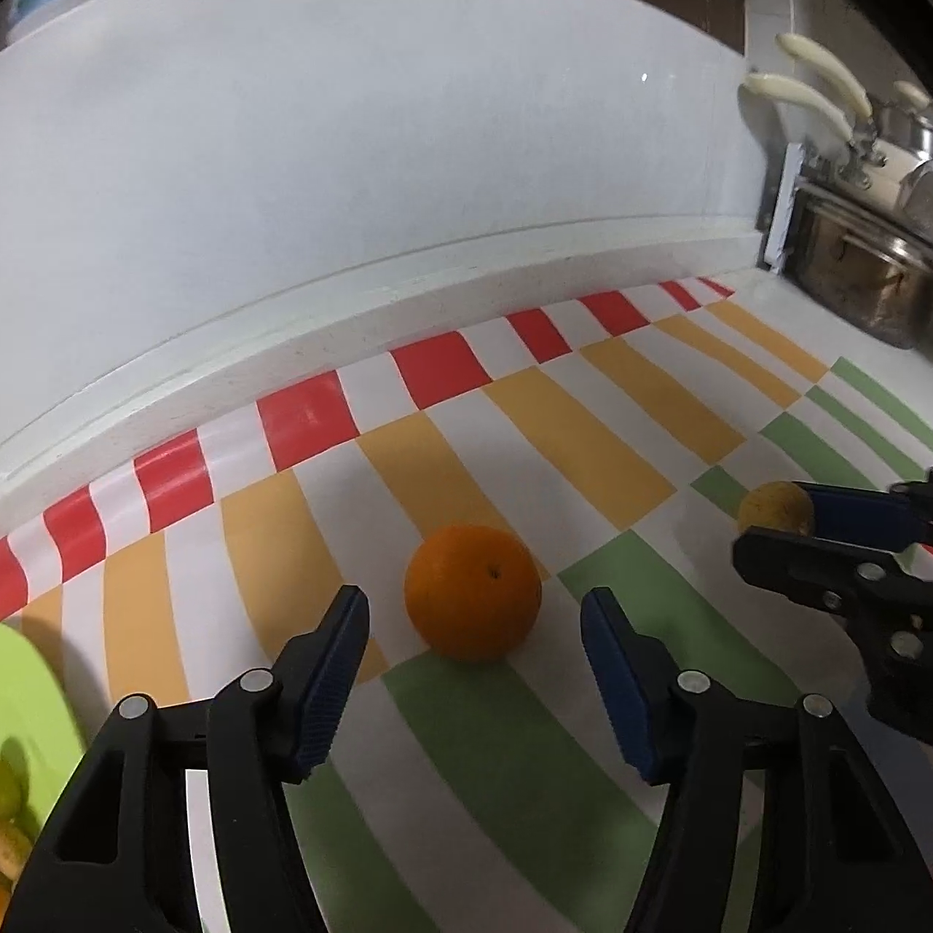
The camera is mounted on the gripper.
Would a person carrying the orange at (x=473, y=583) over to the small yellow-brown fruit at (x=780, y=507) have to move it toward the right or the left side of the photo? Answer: Right.
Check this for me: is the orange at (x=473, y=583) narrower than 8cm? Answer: Yes.
